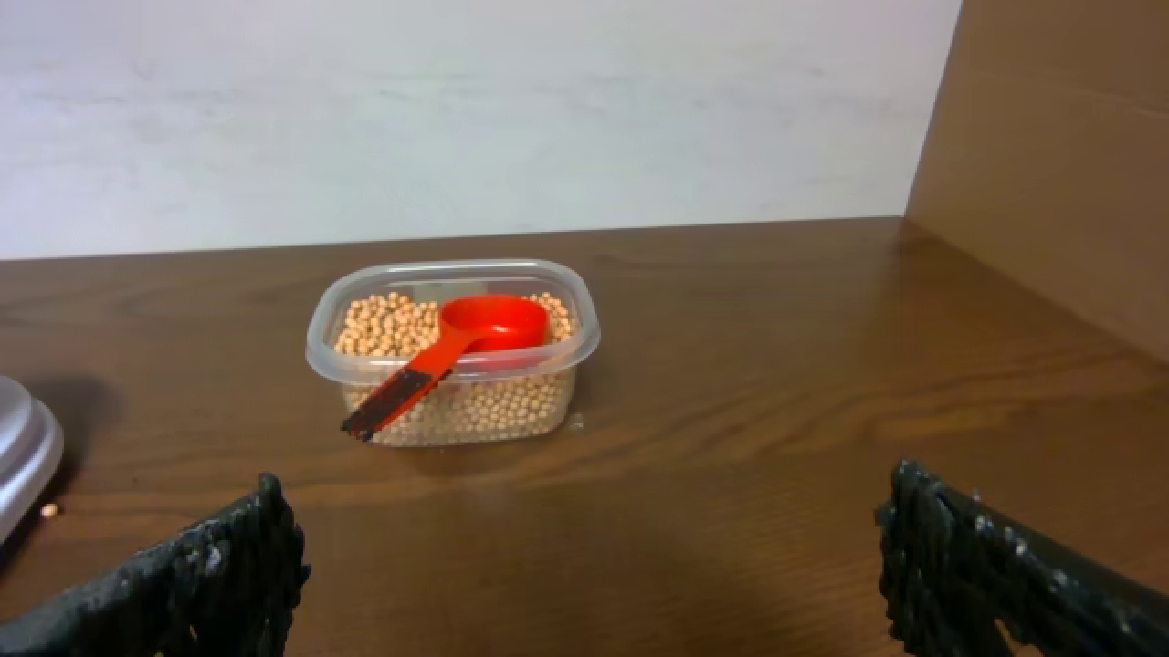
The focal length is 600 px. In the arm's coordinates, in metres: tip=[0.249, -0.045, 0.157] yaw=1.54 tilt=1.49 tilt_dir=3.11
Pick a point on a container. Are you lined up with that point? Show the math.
Container: at (501, 400)
Spot straight below the gripper: below the picture
Error right in the picture ≈ -0.041 m
Error up in the picture ≈ 0.197 m
Picture right, in the arm's axes = (cos(yaw), sin(yaw)) = (cos(1.54), sin(1.54)) = (0.031, 1.000)
Picture up, in the arm's axes = (-sin(yaw), cos(yaw)) = (-1.000, 0.031)
Move = error right × picture right + error up × picture up = -0.041 × (0.031, 1.000) + 0.197 × (-1.000, 0.031) = (-0.198, -0.035) m
Target = tip + move = (0.249, -0.045) + (-0.198, -0.035) = (0.051, -0.080) m
Length of the move = √((-0.198)² + (-0.035)²) = 0.201 m
Lined up (within 0.02 m)? 0.201 ≥ 0.02, so no
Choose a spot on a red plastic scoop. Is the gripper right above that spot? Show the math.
Red plastic scoop: at (494, 322)
Spot straight below the gripper: below the picture
Error right in the picture ≈ -0.051 m
Error up in the picture ≈ 0.251 m
Picture right, in the arm's axes = (cos(yaw), sin(yaw)) = (cos(1.54), sin(1.54)) = (0.031, 1.000)
Picture up, in the arm's axes = (-sin(yaw), cos(yaw)) = (-1.000, 0.031)
Move = error right × picture right + error up × picture up = -0.051 × (0.031, 1.000) + 0.251 × (-1.000, 0.031) = (-0.253, -0.043) m
Target = tip + move = (0.249, -0.045) + (-0.253, -0.043) = (-0.004, -0.088) m
Length of the move = √((-0.253)² + (-0.043)²) = 0.257 m
Lined up (within 0.02 m)? 0.257 ≥ 0.02, so no
